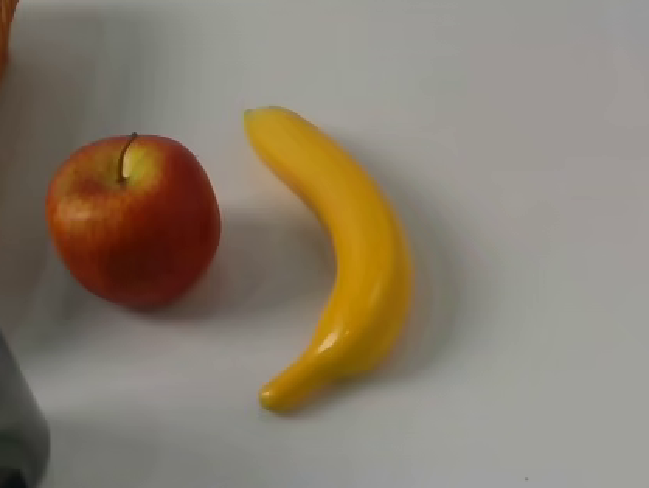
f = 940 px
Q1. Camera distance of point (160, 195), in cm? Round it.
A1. 43 cm

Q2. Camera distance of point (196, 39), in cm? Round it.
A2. 61 cm

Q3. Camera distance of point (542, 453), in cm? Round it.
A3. 40 cm

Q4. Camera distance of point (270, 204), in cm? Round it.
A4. 51 cm

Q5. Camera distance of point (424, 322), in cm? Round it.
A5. 45 cm

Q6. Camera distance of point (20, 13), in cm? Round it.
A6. 64 cm

